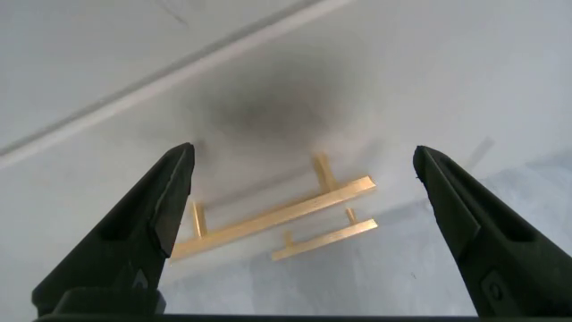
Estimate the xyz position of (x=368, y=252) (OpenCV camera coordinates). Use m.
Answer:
(0.169, 0.185, 0.579)

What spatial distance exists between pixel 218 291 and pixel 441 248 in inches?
18.83

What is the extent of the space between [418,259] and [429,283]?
43 millimetres

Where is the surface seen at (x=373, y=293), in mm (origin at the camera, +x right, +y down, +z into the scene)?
(172, 258, 556)

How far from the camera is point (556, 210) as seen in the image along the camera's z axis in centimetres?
50.2

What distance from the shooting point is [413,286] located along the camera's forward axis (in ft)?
1.762

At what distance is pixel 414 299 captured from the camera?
528 mm

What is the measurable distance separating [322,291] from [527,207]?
41.1cm

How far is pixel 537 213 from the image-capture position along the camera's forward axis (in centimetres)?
50.9

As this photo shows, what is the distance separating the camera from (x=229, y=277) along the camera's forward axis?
2.162 ft

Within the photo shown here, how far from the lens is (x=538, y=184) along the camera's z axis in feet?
1.708

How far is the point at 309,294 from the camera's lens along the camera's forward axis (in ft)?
1.949

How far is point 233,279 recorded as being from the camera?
2.150 feet

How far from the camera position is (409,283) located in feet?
1.774

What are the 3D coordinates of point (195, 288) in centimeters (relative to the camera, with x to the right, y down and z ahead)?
(-20.7, 30.1, 67.7)
